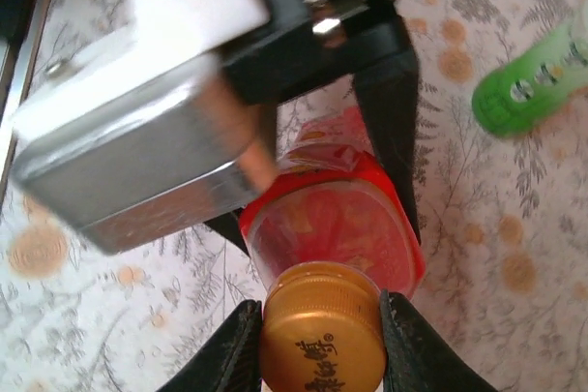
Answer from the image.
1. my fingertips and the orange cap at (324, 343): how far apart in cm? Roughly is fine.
Looks like 1 cm.
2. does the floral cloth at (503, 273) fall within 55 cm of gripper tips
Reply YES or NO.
YES.
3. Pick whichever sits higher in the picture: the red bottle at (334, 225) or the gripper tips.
The red bottle at (334, 225) is higher in the picture.
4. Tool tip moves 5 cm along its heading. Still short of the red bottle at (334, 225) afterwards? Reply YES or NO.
NO.
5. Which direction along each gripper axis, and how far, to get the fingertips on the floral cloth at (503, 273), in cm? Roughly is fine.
Go 18 cm to the right, 15 cm down and 20 cm forward.
